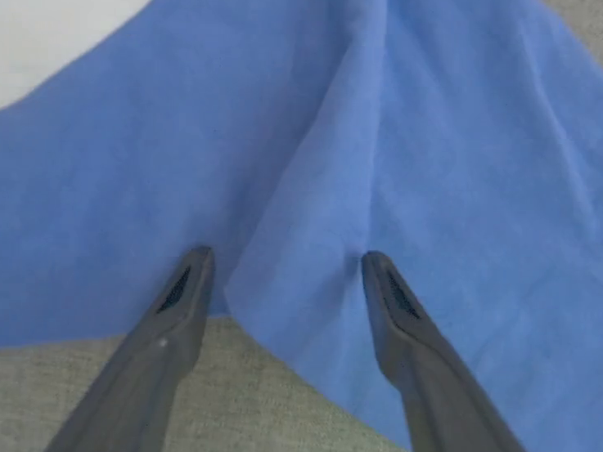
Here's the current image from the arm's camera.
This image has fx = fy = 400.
What's the z-distance of the surface at <586, 359> from the camera?
Answer: 4.9 inches.
How far is the surface at <526, 380> located from the surface at <586, 359>?
Answer: 0.8 inches.
Not the pixel distance, the real one: how far is the surface at <225, 15> from the surface at <570, 147>?
Answer: 4.0 inches.
